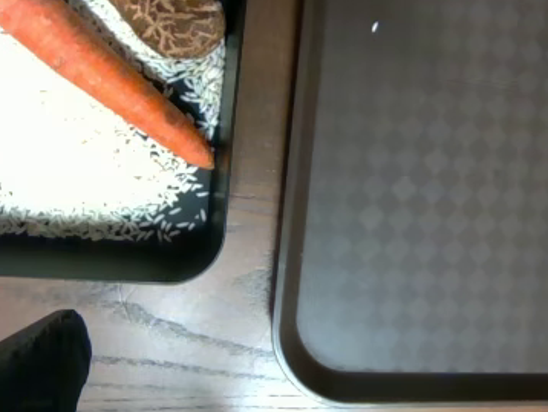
How much must you move, and which ways, to put your fingers on the orange carrot at column 23, row 5, in m?
Answer:
Measured from the fingertips in the gripper frame, the orange carrot at column 23, row 5 lies 0.135 meters to the left, 0.036 meters up and 0.158 meters forward.
Determine if the brown serving tray at column 486, row 212 is positioned left of the end effector.
Answer:
no
Tell me the along-axis distance from the gripper's tips to the brown serving tray at column 486, row 212. Use m.
Answer:
In the pointing direction, the distance still to close between the jaws and the brown serving tray at column 486, row 212 is 0.185 meters.
